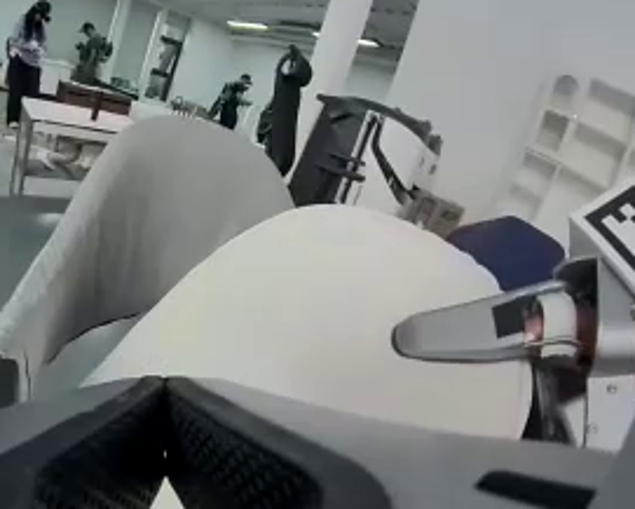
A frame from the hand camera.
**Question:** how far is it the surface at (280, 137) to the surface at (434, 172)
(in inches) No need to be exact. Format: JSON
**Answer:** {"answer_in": 74}

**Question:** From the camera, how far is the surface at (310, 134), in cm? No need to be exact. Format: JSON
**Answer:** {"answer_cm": 222}

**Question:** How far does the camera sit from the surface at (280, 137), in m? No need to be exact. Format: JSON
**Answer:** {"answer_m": 1.58}

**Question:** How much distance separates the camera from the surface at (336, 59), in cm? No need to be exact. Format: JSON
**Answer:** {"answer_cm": 257}

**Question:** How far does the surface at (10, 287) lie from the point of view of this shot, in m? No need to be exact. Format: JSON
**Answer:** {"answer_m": 0.90}

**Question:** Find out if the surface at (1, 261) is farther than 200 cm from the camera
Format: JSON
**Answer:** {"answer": false}

